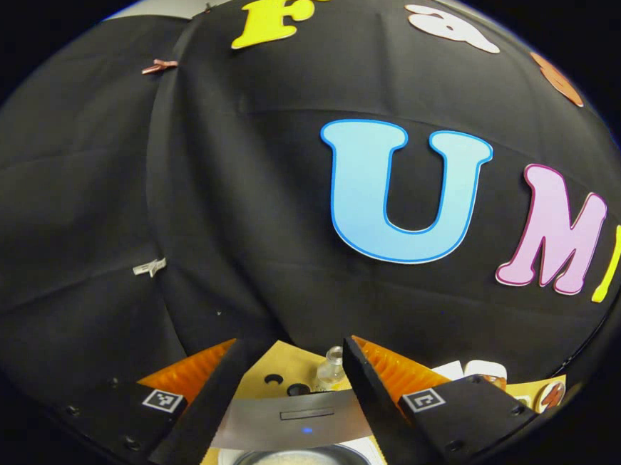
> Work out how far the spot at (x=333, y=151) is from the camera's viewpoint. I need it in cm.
41cm.
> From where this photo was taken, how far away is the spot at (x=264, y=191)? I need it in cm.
48cm.
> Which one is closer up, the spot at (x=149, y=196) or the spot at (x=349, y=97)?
The spot at (x=349, y=97).
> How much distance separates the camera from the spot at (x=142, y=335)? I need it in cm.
51cm.
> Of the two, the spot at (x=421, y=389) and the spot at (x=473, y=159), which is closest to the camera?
The spot at (x=421, y=389).
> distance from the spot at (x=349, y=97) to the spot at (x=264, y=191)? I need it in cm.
29cm.
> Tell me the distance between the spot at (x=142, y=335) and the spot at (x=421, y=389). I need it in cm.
79cm.
